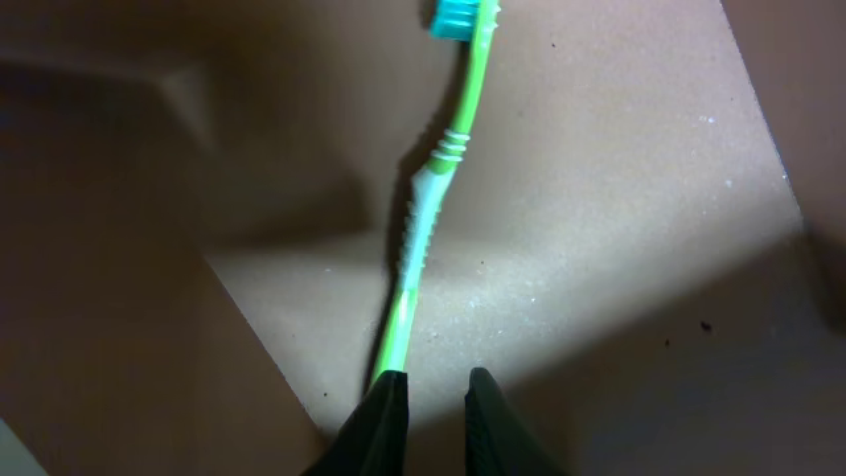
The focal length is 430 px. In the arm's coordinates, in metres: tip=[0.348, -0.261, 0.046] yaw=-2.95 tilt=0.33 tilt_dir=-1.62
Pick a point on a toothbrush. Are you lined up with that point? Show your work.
Toothbrush: pixel (468, 21)
Where the gripper would land: (411, 318)
Gap right in the image: about 0.016 m
Gap up in the image: about 0.094 m
Image right, in the arm's axes = (cos(yaw), sin(yaw)) = (cos(-2.95), sin(-2.95)) = (-0.982, -0.190)
Image up, in the arm's axes = (-sin(yaw), cos(yaw)) = (0.190, -0.982)
Move = gap right * image right + gap up * image up = 0.016 * (-0.982, -0.190) + 0.094 * (0.190, -0.982) = (0.002, -0.095) m
New position = tip + move = (0.348, -0.261) + (0.002, -0.095) = (0.350, -0.356) m
Length of the move = sqrt(0.002^2 + (-0.095)^2) = 0.095 m
Lined up (within 0.02 m)? 0.095 >= 0.02, so no
